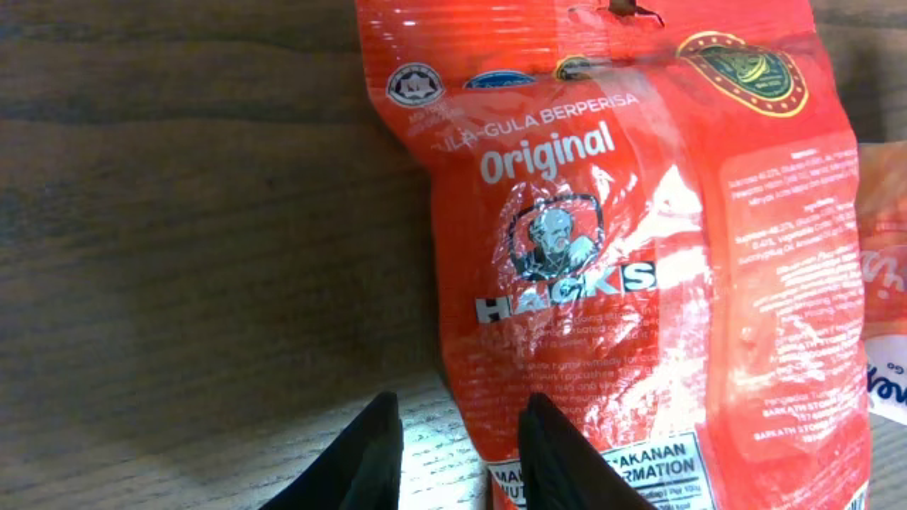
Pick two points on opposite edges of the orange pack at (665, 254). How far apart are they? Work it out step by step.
True size ≈ 8.8 cm
Endpoints: (437, 254), (858, 254)
Size in pixels = 858 - 437 = 421 px
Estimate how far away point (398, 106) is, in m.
0.09
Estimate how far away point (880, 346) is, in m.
0.12
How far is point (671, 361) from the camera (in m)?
0.09
